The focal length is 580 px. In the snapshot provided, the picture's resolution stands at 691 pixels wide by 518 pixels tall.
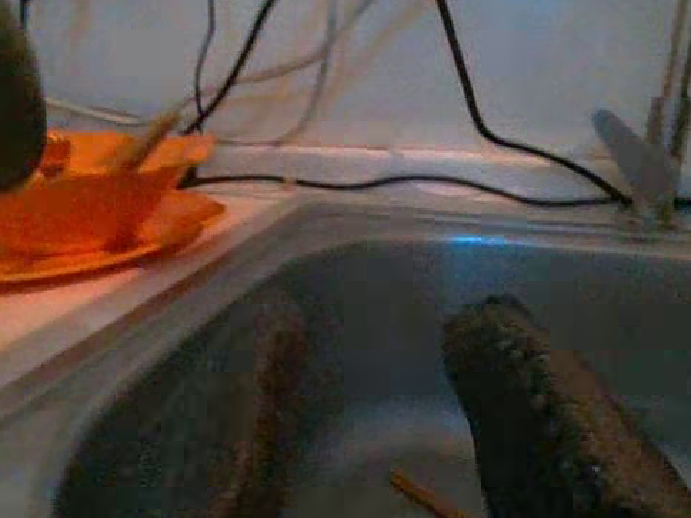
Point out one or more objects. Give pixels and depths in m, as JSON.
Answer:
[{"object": "orange bowl", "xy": [89, 196], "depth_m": 0.317}, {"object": "orange plate", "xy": [60, 263], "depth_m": 0.341}]

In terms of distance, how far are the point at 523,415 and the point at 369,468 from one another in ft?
1.219

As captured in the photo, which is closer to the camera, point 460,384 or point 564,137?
point 460,384

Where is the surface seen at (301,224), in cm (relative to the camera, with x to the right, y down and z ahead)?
(-3.3, -2.5, 42.9)

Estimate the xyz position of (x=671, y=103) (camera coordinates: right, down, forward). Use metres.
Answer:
(0.213, -0.102, 0.378)

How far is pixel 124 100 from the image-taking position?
55.8 centimetres

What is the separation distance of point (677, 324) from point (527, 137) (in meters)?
0.179

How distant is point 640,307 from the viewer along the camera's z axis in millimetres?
382

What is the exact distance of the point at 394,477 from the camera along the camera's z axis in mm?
418

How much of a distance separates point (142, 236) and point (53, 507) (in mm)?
233

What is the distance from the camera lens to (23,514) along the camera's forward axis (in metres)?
0.158

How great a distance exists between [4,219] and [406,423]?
0.304 meters

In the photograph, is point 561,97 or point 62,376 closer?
point 62,376

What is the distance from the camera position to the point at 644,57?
0.415m

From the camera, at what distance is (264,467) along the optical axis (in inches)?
2.47

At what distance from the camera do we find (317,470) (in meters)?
0.400

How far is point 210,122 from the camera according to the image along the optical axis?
21.05 inches

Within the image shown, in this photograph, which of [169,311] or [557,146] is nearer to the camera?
[169,311]
